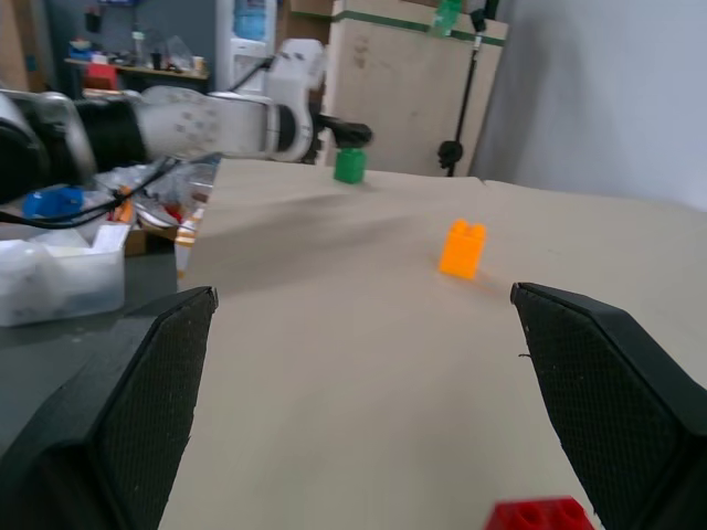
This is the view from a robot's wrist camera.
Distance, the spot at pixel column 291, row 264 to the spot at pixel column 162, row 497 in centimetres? 29.9 cm
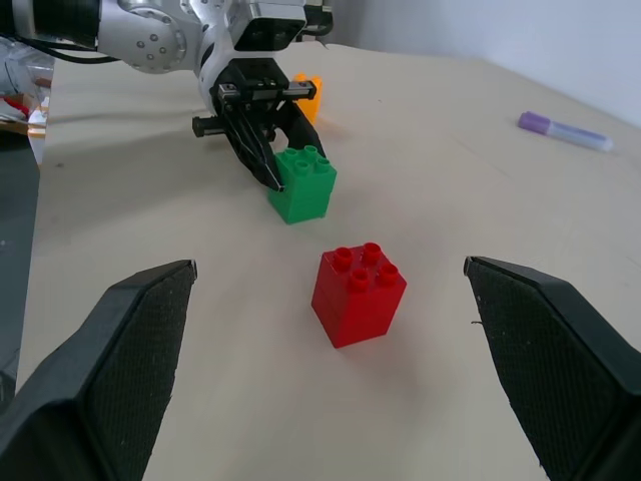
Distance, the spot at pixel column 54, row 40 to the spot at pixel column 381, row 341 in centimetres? 31.8 cm
